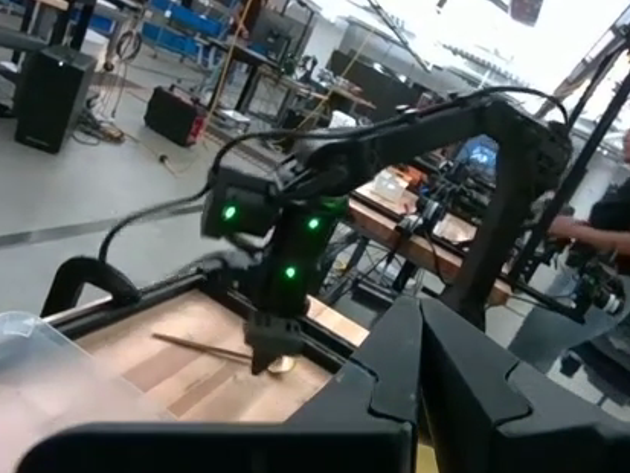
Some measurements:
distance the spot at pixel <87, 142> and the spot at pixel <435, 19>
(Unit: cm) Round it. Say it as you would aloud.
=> Three hundred fifty-seven centimetres
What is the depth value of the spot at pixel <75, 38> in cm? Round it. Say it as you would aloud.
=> Three hundred ninety-one centimetres
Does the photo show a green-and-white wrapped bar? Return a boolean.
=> False
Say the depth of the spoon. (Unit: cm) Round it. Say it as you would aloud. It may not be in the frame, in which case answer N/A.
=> Sixty-three centimetres
